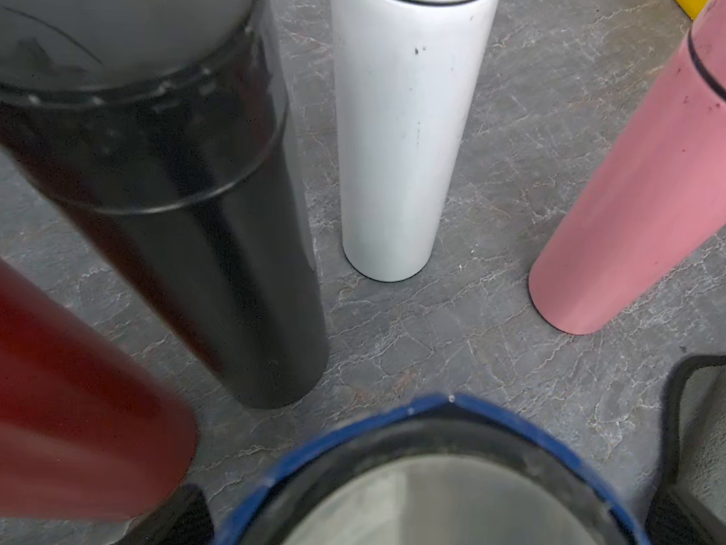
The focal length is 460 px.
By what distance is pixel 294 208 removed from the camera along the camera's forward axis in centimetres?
14.8

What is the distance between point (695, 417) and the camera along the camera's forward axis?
26.8 cm

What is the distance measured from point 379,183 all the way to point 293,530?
173 mm

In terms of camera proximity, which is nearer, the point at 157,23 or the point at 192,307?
the point at 157,23

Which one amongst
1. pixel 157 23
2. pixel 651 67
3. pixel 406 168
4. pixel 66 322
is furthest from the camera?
pixel 651 67

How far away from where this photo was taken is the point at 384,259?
0.285 m

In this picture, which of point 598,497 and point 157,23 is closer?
point 598,497

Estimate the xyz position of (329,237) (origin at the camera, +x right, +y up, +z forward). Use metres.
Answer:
(-0.020, 0.024, 0.326)

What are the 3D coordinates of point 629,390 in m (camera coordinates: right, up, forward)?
(0.178, -0.074, 0.280)

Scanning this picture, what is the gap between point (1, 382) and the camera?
5.28 inches

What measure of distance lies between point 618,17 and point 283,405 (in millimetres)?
505

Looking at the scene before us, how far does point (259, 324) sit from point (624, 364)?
0.807ft

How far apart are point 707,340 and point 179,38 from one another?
361 millimetres

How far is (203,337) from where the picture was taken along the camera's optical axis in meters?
0.178

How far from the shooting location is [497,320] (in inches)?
11.81

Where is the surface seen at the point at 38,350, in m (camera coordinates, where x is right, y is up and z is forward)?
(-0.089, -0.020, 0.147)

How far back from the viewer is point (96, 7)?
0.306ft

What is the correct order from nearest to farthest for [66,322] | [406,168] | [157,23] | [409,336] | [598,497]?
[598,497] → [157,23] → [66,322] → [406,168] → [409,336]

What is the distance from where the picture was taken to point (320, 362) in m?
0.266

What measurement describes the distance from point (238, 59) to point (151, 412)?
6.61 inches

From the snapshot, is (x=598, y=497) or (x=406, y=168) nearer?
(x=598, y=497)

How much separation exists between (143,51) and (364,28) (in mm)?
91

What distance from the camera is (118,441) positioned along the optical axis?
7.63 inches
